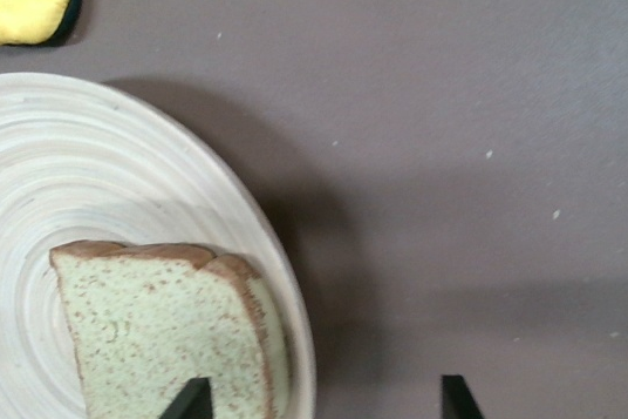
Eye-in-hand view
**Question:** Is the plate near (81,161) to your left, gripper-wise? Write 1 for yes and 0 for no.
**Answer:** 1

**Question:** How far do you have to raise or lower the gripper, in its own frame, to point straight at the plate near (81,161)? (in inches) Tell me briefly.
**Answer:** The gripper should go 3.3in up.

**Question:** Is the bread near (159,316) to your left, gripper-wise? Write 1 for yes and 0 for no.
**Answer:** 1

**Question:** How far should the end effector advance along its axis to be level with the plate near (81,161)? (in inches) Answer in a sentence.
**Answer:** Along the tool axis, the plate near (81,161) sits beyond the tool tip by 3.6in.

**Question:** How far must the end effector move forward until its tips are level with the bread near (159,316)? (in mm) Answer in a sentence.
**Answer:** In the pointing direction, the distance still to close between the jaws and the bread near (159,316) is 67mm.

